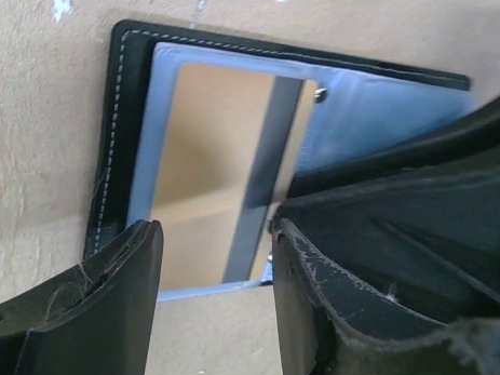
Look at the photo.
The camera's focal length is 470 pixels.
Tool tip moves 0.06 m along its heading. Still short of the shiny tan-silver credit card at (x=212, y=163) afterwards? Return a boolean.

false

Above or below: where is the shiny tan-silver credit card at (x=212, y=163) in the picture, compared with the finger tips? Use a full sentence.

The shiny tan-silver credit card at (x=212, y=163) appears above the finger tips in the picture.

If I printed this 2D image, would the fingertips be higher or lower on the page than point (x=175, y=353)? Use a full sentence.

The fingertips are higher in the 2D image.

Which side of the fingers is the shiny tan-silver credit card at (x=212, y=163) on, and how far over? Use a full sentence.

Seen from the wrist camera, the shiny tan-silver credit card at (x=212, y=163) is offset from the fingertips by 0.002 m to the left.

